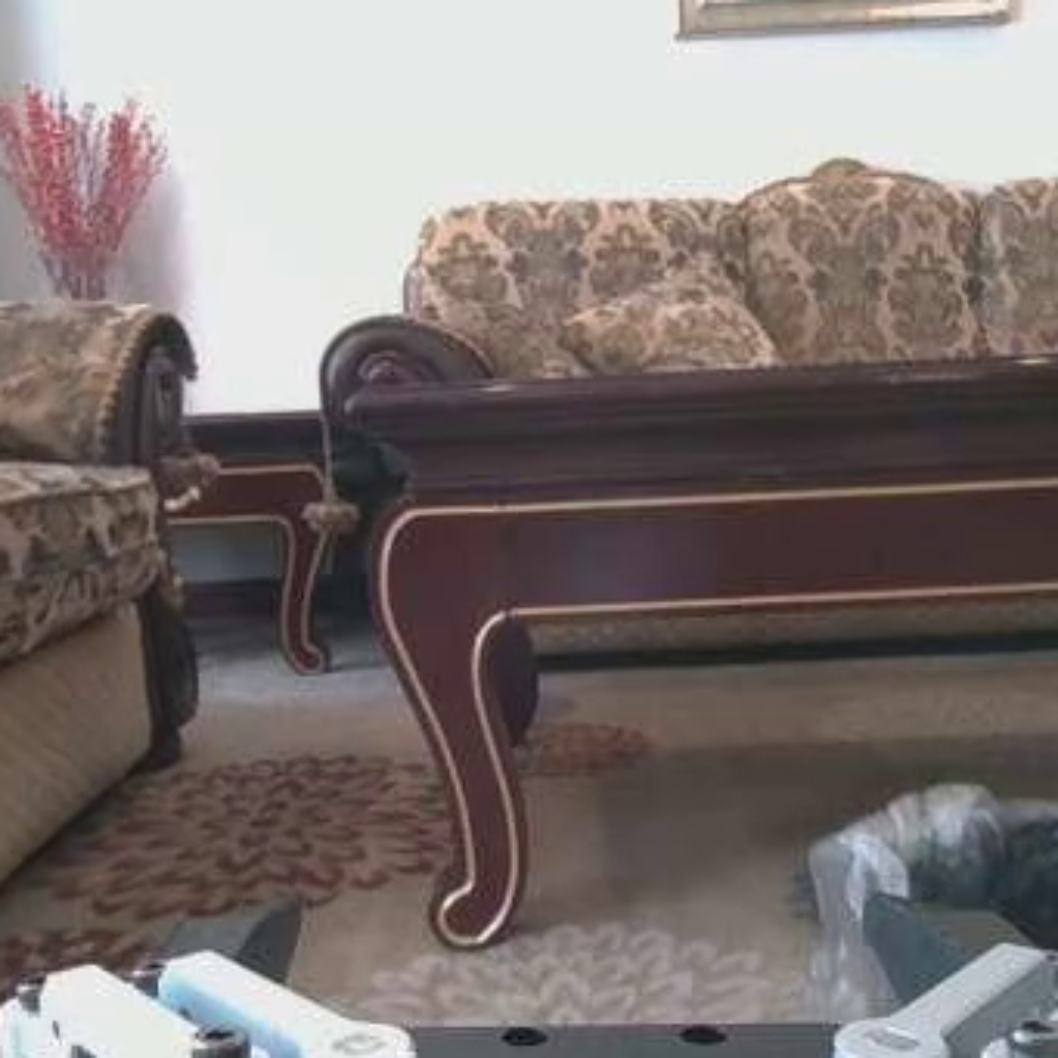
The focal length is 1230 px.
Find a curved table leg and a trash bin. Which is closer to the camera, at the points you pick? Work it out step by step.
Curved table leg: pixel (439, 609), depth ≈ 107.8 cm
Trash bin: pixel (957, 870), depth ≈ 62.8 cm
Comparison: 62.8 < 107.8
Closer to the camera: trash bin
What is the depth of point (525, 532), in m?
1.059
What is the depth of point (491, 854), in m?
1.123
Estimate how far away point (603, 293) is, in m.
2.702
